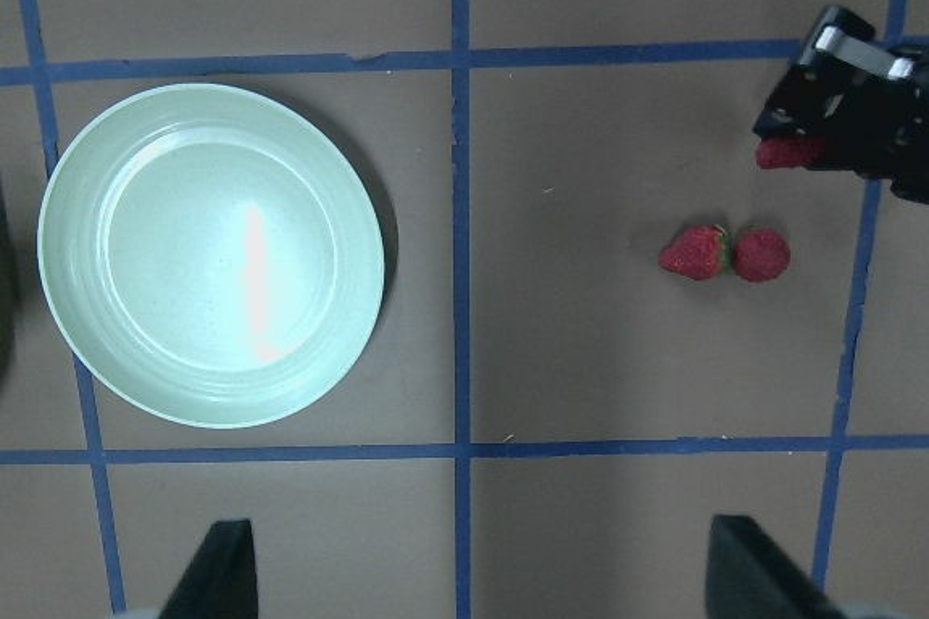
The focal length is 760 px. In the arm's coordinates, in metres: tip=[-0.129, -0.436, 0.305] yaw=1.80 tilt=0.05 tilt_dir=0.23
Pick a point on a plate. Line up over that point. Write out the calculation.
Plate: at (210, 252)
Spot straight below the gripper: (455, 284)
Gap right in the image ≈ -0.146 m
Gap up in the image ≈ 0.023 m
Image right, in the arm's axes = (cos(yaw), sin(yaw)) = (cos(1.80), sin(1.80)) = (-0.227, 0.974)
Image up, in the arm's axes = (-sin(yaw), cos(yaw)) = (-0.974, -0.227)
Move = gap right · image right + gap up · image up = -0.146 · (-0.227, 0.974) + 0.023 · (-0.974, -0.227) = (0.011, -0.147) m
Goal = tip + move = (-0.129, -0.436) + (0.011, -0.147) = (-0.118, -0.583) m
Length of the move = √(0.011² + (-0.147)²) = 0.147 m
Lined up to begin with (within 0.02 m)? 0.147 ≥ 0.02, so no
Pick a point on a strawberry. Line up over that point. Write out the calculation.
Strawberry: at (697, 255)
Spot straight below the gripper: (455, 284)
Gap right in the image ≈ 0.137 m
Gap up in the image ≈ 0.018 m
Image right, in the arm's axes = (cos(yaw), sin(yaw)) = (cos(1.80), sin(1.80)) = (-0.227, 0.974)
Image up, in the arm's axes = (-sin(yaw), cos(yaw)) = (-0.974, -0.227)
Move = gap right · image right + gap up · image up = 0.137 · (-0.227, 0.974) + 0.018 · (-0.974, -0.227) = (-0.049, 0.129) m
Goal = tip + move = (-0.129, -0.436) + (-0.049, 0.129) = (-0.178, -0.307) m
Length of the move = √((-0.049)² + 0.129²) = 0.138 m
Lined up to begin with (within 0.02 m)? 0.138 ≥ 0.02, so no
